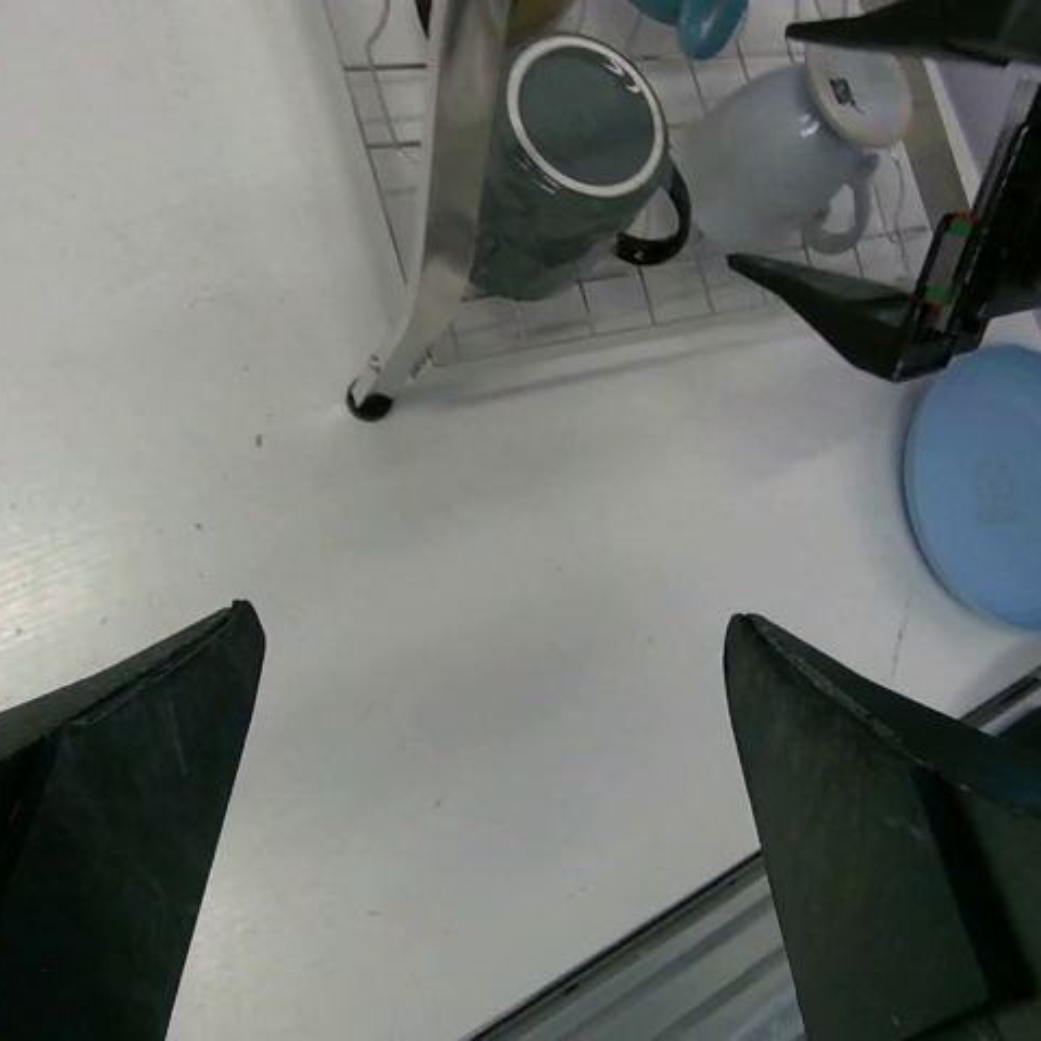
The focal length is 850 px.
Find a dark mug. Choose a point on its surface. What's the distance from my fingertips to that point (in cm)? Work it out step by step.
Where the fingertips would meet: pixel (490, 627), depth ≈ 14.9 cm
Dark mug: pixel (577, 150), depth ≈ 34.9 cm
Ahead = object depth - fingertip depth = 34.9 - 14.9 = 20.0 cm
Right of the fingertips ≈ 2.8 cm
Down from the fingertips ≈ -17.3 cm
Distance = √(ahead² + right² + down²) = √(20.0² + 2.8² + (-17.3)²) = 26.6 cm
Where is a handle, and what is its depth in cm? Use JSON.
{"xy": [823, 239], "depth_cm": 48.7}
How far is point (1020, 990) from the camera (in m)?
0.07
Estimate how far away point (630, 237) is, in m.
0.43
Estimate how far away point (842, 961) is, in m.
0.10
